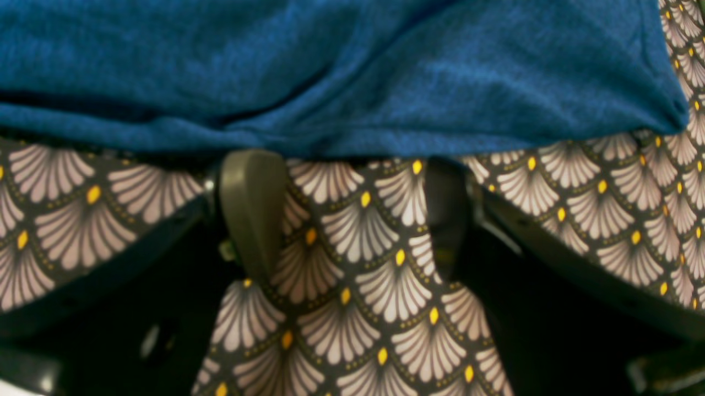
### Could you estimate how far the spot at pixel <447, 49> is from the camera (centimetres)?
It's 13.9 cm away.

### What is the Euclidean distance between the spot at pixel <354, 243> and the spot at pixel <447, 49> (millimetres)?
My estimate is 99 mm.

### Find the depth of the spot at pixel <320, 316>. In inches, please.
Its depth is about 4.6 in.

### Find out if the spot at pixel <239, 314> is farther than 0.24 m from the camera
No

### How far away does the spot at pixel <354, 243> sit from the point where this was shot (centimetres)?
Looks like 12.2 cm.

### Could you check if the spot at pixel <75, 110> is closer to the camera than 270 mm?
Yes

